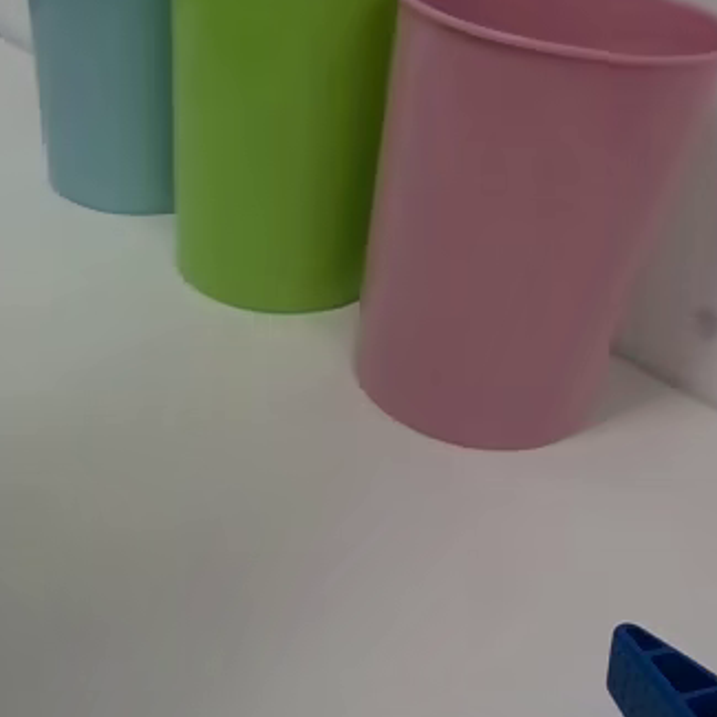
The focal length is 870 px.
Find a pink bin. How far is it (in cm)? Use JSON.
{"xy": [523, 159], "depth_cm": 39.0}
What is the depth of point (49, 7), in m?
0.600
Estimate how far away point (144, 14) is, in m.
0.579
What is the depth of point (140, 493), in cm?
44.2
